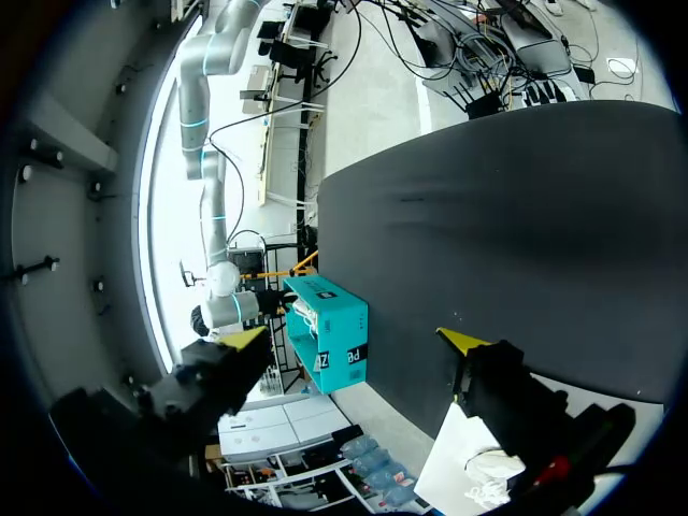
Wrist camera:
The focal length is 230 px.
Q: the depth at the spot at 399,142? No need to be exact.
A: 1.54 metres
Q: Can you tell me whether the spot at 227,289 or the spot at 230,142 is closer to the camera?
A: the spot at 227,289
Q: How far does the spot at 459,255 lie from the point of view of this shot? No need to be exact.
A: 0.37 metres
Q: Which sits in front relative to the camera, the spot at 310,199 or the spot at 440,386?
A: the spot at 440,386
